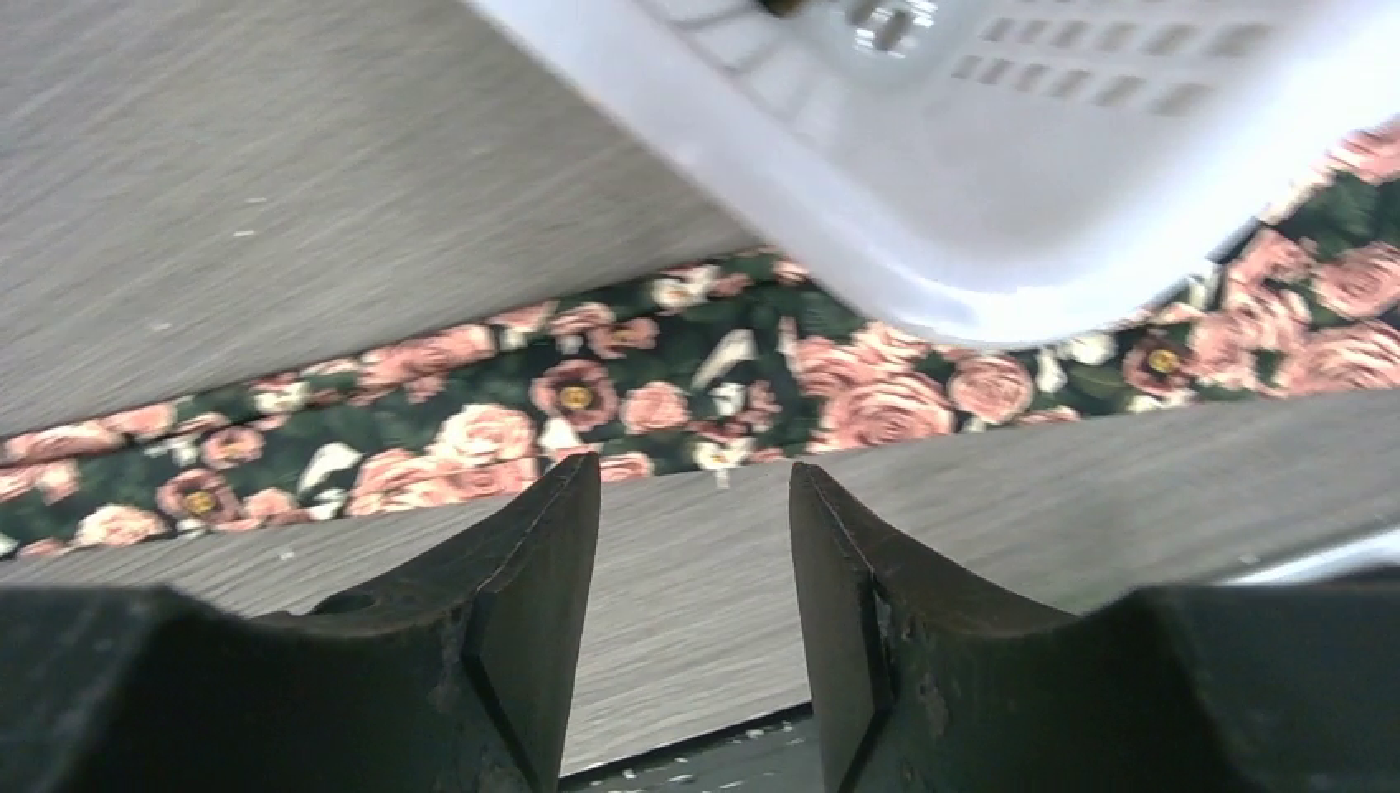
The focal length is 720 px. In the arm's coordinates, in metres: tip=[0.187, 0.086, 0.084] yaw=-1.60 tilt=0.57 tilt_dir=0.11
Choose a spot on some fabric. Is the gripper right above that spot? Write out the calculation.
Fabric: pixel (702, 367)
Where the gripper would land: (713, 386)
Error right in the image: about -0.004 m
Error up in the image: about 0.005 m
Image right, in the arm's axes = (cos(yaw), sin(yaw)) = (cos(-1.60), sin(-1.60)) = (-0.029, -1.000)
Image up, in the arm's axes = (-sin(yaw), cos(yaw)) = (1.000, -0.029)
Move = error right * image right + error up * image up = -0.004 * (-0.029, -1.000) + 0.005 * (1.000, -0.029) = (0.005, 0.004) m
New position = tip + move = (0.187, 0.086) + (0.005, 0.004) = (0.192, 0.090) m
Length of the move = sqrt(0.005^2 + 0.004^2) = 0.006 m
Lined up (within 0.02 m)? 0.006 < 0.02, so yes
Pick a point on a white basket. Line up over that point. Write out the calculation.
White basket: pixel (1004, 157)
Where the gripper would land: (713, 386)
Error right in the image: about 0.057 m
Error up in the image: about 0.064 m
Image right, in the arm's axes = (cos(yaw), sin(yaw)) = (cos(-1.60), sin(-1.60)) = (-0.029, -1.000)
Image up, in the arm's axes = (-sin(yaw), cos(yaw)) = (1.000, -0.029)
Move = error right * image right + error up * image up = 0.057 * (-0.029, -1.000) + 0.064 * (1.000, -0.029) = (0.062, -0.059) m
New position = tip + move = (0.187, 0.086) + (0.062, -0.059) = (0.249, 0.027) m
Length of the move = sqrt(0.062^2 + (-0.059)^2) = 0.086 m
Lined up before moving (within 0.02 m)? 0.086 >= 0.02, so no
